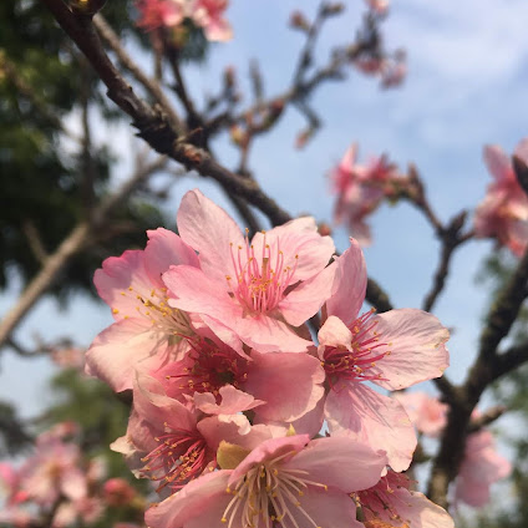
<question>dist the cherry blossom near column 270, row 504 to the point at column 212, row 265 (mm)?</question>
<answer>Around 42 mm</answer>
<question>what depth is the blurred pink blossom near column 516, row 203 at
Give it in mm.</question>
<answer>Around 261 mm</answer>
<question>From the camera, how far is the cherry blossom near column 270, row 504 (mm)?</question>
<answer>Around 141 mm</answer>
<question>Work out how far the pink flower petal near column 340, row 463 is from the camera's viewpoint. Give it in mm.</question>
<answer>Around 125 mm</answer>
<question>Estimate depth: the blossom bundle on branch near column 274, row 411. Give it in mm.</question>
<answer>Around 130 mm</answer>
